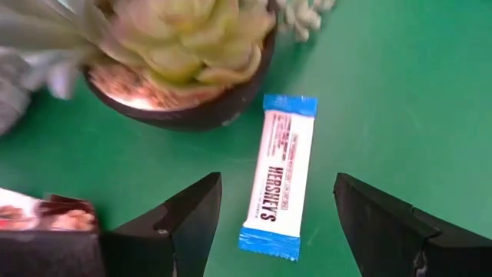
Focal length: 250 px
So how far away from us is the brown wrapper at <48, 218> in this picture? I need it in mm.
137 mm
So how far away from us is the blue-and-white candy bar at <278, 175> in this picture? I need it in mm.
143 mm
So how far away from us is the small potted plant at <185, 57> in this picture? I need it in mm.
96 mm
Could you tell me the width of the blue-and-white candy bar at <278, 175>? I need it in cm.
2.9 cm
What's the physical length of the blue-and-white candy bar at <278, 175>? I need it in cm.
9.5 cm
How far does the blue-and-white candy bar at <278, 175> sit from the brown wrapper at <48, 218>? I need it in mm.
131 mm
